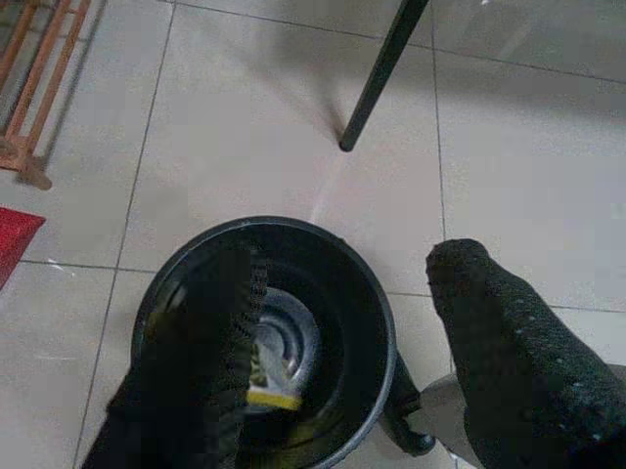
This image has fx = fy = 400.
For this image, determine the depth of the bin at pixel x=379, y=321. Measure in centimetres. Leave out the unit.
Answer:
41.0
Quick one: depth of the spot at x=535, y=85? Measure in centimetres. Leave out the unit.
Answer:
87.2
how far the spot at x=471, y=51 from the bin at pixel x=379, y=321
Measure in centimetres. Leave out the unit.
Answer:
72.0
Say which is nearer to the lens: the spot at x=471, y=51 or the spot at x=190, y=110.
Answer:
spot at x=190, y=110
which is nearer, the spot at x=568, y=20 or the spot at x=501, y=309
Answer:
spot at x=501, y=309
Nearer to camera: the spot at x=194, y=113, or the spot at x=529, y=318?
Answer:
spot at x=529, y=318
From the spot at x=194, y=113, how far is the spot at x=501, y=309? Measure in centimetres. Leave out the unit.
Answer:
70.5
